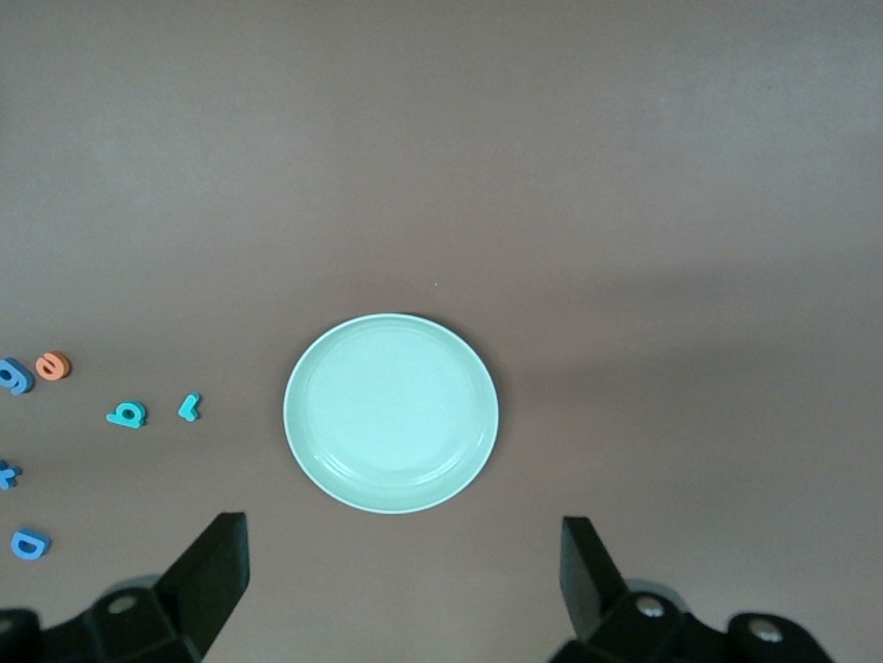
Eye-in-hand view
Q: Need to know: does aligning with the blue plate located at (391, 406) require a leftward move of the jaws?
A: Yes
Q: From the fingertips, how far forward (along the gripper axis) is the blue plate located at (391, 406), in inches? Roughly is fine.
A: Around 14 inches
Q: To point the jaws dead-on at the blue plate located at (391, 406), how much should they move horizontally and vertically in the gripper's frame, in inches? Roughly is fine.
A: Left by 1 inch, down by 2 inches
